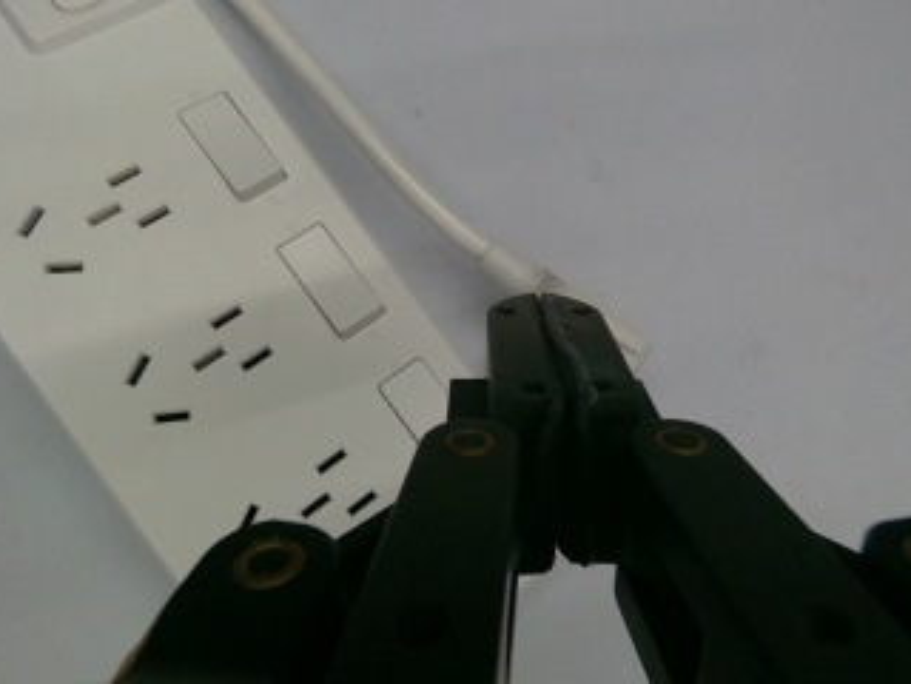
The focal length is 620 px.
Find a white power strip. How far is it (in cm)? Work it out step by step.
Location: (160, 272)
Edges: (7, 343), (300, 145)
Size in pixels = sqrt((300 - 7)^2 + (343 - 145)^2) = 354 px
Physical size: about 8.4 cm
Depth = focal length * physical size / size in pixels = 620 * 8.4 / 354 = 14.7 cm
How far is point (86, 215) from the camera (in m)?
0.150
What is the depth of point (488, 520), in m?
0.061
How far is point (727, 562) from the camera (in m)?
0.057
